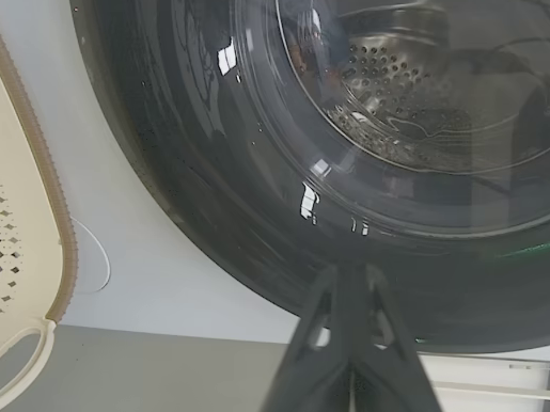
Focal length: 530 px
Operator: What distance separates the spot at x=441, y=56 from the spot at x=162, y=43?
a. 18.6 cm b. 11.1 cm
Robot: a
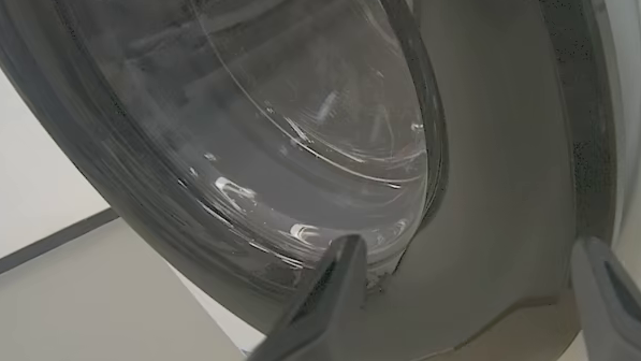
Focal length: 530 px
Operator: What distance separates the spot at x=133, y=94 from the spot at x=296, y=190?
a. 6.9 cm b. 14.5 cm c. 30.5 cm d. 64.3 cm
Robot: b
